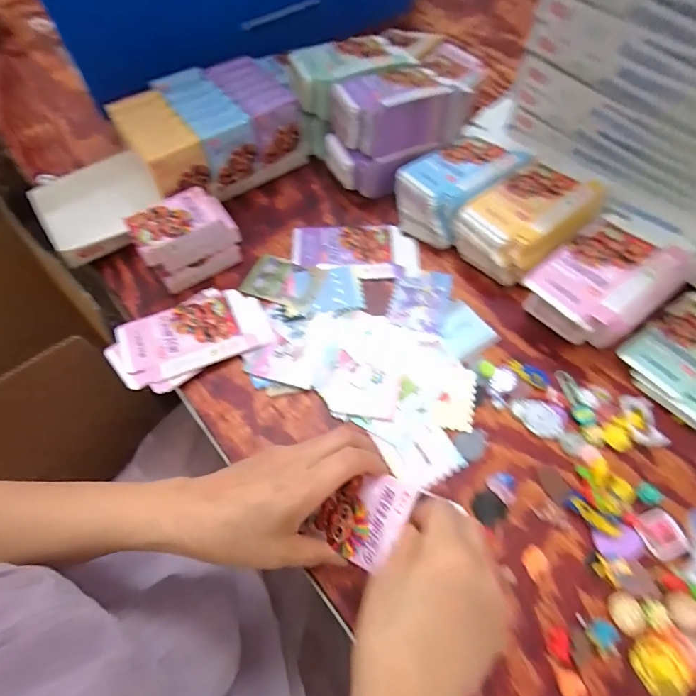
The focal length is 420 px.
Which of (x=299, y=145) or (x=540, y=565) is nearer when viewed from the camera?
(x=540, y=565)

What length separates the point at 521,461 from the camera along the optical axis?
0.388m

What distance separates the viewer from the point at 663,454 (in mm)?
383

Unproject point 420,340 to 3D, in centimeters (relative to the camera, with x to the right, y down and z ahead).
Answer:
(7.7, -0.8, 45.3)

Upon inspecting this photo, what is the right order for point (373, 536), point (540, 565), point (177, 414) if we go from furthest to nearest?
point (177, 414) → point (540, 565) → point (373, 536)

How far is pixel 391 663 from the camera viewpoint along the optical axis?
0.702 feet

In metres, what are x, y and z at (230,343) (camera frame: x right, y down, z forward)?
(-0.126, -0.006, 0.451)

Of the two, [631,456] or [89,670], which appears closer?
[89,670]

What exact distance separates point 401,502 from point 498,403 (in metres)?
0.163

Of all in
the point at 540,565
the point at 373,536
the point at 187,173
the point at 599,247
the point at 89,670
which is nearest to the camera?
the point at 89,670

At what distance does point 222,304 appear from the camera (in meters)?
0.474

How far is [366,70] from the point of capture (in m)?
0.531

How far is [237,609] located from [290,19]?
0.826 meters

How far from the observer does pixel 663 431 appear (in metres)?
0.395

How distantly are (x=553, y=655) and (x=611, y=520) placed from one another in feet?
0.376

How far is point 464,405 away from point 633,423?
0.498ft

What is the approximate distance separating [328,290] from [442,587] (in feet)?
1.081

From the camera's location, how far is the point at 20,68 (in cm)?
76.4

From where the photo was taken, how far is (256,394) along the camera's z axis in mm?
429

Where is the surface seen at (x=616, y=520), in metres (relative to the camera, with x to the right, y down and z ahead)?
(0.222, 0.143, 0.355)

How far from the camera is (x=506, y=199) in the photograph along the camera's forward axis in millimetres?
476

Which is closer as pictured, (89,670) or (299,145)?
(89,670)

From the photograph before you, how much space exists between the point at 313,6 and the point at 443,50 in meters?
0.231
